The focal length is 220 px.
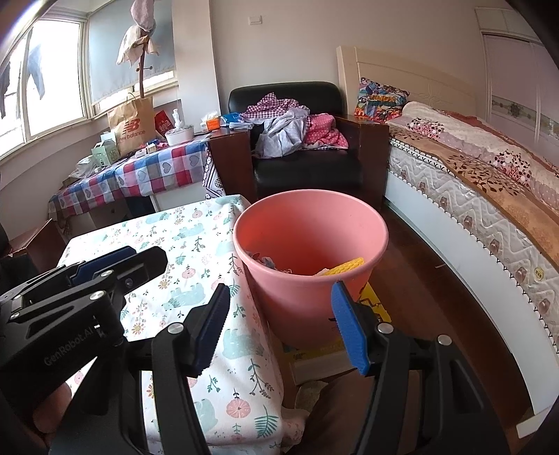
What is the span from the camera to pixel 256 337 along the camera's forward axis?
21.7 centimetres

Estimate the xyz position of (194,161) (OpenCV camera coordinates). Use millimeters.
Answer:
(-431, -342, 973)

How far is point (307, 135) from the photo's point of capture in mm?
1118

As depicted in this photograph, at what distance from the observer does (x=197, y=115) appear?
1334 millimetres

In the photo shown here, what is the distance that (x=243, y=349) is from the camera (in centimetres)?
19.4

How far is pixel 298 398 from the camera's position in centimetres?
45.9

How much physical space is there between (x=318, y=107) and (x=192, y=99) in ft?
3.010

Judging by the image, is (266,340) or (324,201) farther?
(324,201)

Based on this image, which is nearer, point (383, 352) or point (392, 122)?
point (383, 352)

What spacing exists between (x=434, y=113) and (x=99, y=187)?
2.121 meters

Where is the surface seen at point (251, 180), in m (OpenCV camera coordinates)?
(-0.141, -0.243, 1.023)

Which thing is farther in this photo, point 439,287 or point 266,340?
point 439,287

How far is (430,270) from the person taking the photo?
0.851 m

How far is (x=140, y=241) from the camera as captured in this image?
1.265 ft

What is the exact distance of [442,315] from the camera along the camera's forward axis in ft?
2.128

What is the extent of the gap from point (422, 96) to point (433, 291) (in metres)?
1.681

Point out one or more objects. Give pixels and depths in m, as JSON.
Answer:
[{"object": "pink bin", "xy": [311, 245], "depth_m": 0.423}, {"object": "floral-cloth table", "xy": [182, 252], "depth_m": 0.350}]

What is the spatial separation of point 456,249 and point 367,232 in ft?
2.249
